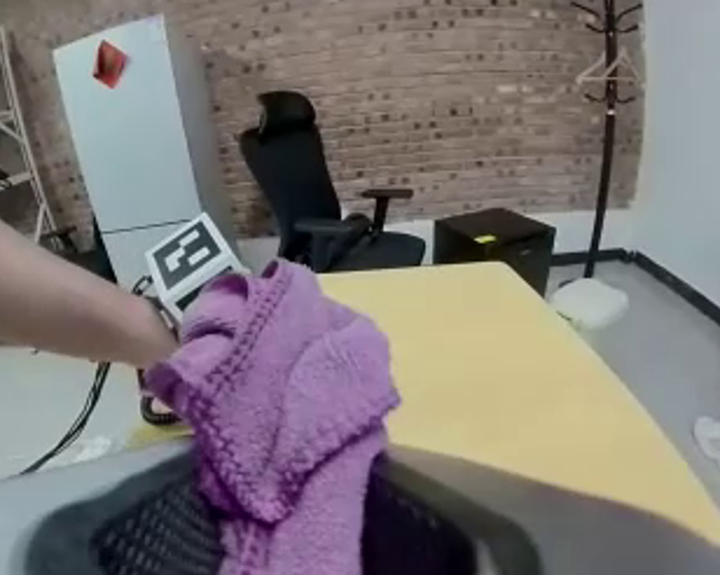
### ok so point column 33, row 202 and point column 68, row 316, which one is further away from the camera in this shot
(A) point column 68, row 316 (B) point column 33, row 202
(B) point column 33, row 202

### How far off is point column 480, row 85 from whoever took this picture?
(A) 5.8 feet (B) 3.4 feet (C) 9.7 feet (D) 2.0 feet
(A) 5.8 feet

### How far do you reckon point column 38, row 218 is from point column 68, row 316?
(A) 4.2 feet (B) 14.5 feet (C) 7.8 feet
(C) 7.8 feet

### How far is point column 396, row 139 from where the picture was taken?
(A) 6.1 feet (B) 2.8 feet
(A) 6.1 feet

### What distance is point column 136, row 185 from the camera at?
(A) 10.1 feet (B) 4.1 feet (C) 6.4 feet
(B) 4.1 feet

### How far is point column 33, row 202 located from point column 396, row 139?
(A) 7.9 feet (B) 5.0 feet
(A) 7.9 feet

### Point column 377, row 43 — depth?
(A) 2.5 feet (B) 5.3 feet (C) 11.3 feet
(B) 5.3 feet

